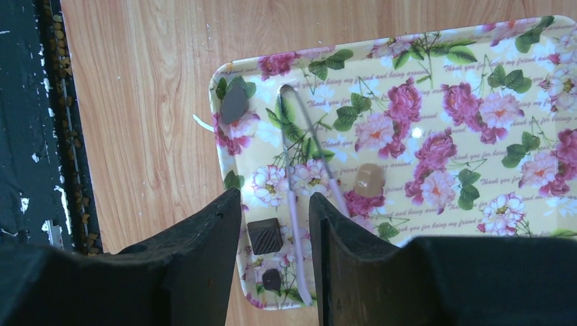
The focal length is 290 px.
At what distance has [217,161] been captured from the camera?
0.831 ft

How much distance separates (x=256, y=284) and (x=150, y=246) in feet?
0.670

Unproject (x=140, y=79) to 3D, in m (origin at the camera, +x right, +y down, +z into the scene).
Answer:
(-0.122, -0.069, 0.244)

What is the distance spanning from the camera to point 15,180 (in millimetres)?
254

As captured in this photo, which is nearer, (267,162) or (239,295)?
(267,162)

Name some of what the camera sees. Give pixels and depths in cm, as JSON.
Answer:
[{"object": "floral tray", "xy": [442, 81], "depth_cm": 24.2}]

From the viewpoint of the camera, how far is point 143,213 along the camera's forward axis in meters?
0.260

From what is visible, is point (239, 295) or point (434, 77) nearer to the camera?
point (434, 77)

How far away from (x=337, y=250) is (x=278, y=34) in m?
0.211

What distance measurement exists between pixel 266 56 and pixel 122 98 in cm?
12.8

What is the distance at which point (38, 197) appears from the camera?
0.843 ft

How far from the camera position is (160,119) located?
0.249 m

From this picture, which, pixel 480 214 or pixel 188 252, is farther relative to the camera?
pixel 480 214

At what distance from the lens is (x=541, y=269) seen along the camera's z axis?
0.105 ft

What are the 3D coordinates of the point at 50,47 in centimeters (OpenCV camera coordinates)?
(-19.9, -9.6, 24.5)

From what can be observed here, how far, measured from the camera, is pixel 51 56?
245 millimetres

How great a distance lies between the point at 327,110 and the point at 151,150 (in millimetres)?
155

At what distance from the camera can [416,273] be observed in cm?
3.5
